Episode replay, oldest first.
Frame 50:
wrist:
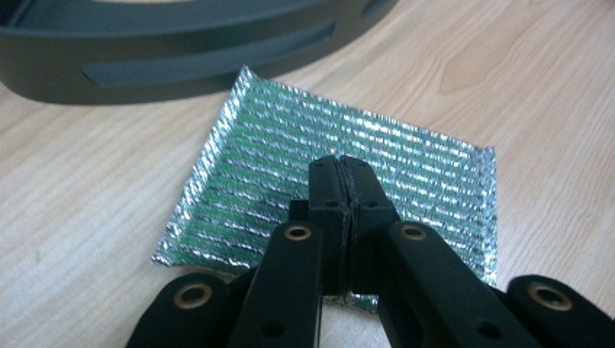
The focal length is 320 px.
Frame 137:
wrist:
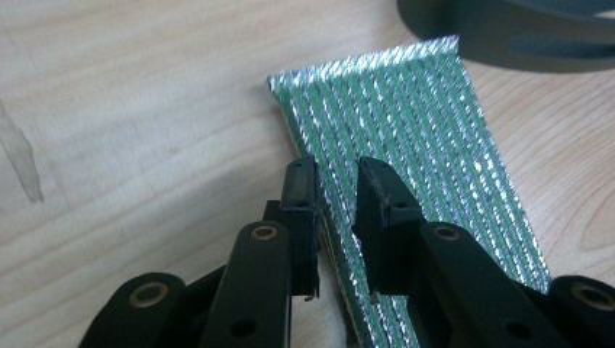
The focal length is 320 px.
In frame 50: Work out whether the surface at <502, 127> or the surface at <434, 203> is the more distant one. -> surface at <502, 127>
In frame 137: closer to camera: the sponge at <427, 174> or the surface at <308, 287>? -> surface at <308, 287>
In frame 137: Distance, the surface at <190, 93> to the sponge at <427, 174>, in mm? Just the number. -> 108
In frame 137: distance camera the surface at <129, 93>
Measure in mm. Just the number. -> 136
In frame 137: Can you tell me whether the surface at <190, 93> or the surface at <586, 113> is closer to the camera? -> surface at <190, 93>
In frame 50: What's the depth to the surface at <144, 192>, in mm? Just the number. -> 131
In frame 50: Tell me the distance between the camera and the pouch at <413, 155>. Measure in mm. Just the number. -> 152
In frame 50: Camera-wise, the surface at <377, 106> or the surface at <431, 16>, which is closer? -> surface at <377, 106>
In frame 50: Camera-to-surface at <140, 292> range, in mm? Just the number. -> 116
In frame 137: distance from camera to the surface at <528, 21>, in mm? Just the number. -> 130
